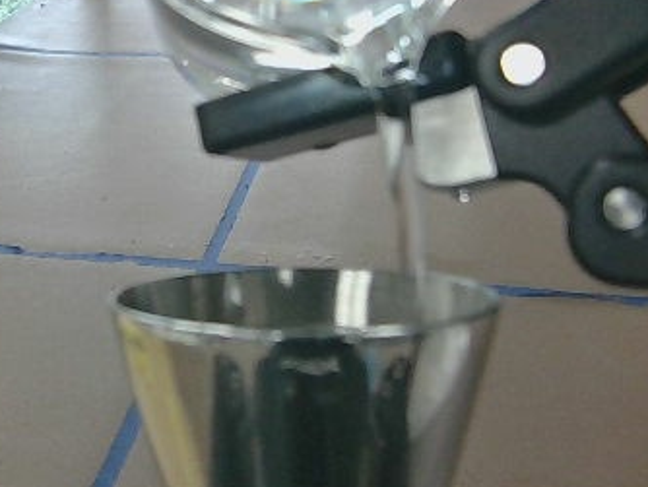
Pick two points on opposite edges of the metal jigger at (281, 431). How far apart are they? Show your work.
Real span ≈ 7.4 cm
Edges: (146, 431), (466, 431)
Apparent span = 466 - 146 = 320 px
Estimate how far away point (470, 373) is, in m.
0.202
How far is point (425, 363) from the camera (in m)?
0.190
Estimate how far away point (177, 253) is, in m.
0.608
